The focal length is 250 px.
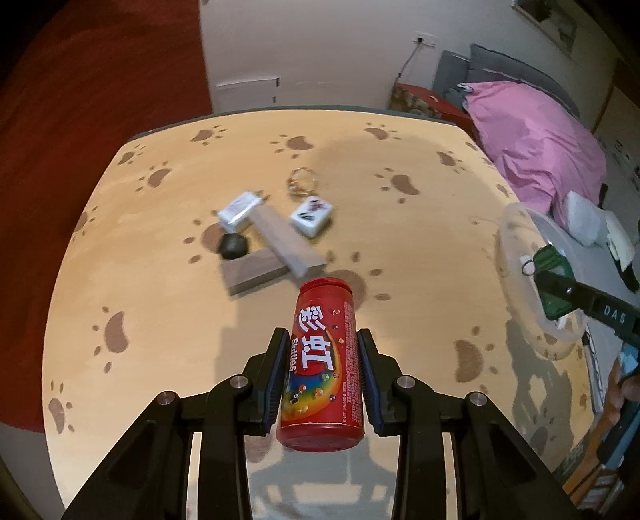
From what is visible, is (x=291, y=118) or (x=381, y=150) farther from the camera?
(x=291, y=118)

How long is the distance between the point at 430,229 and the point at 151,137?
52.8cm

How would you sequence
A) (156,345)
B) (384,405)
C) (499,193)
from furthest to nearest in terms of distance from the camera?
(499,193), (156,345), (384,405)

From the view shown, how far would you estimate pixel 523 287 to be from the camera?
24.6 cm

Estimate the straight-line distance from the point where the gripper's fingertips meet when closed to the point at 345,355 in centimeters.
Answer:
3.5

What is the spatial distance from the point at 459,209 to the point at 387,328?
0.213 meters

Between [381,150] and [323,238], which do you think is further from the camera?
[381,150]

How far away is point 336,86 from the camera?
1.283m

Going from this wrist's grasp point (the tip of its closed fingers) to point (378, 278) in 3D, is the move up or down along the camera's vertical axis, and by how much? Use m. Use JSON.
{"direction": "up", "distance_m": 0.029}

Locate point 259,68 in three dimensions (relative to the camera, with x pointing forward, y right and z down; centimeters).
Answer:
(110.4, -37.6, -126.3)

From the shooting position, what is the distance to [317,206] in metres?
0.251

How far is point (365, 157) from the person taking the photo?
1.091ft

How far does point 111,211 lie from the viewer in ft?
0.846

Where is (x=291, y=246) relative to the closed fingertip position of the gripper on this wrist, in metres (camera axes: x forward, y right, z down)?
(0.095, -0.026, -0.058)

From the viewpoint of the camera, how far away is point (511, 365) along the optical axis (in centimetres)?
19.7

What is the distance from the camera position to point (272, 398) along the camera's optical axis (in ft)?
0.250

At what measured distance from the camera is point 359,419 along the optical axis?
8.0 cm

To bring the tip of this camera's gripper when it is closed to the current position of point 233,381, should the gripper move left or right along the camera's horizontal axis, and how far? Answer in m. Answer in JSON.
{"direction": "left", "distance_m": 0.030}

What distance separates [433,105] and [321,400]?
151.0 centimetres

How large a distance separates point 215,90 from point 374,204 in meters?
1.564

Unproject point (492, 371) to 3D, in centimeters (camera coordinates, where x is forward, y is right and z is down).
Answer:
(19.5, 17.9, 10.3)

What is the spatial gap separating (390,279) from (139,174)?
1.310ft

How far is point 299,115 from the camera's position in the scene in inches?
15.14

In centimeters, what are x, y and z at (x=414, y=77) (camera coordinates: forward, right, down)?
(122.3, 65.4, -135.4)

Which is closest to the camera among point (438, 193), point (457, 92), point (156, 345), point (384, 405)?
point (384, 405)

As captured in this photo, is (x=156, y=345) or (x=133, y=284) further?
(x=133, y=284)

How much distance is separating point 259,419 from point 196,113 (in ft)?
4.392
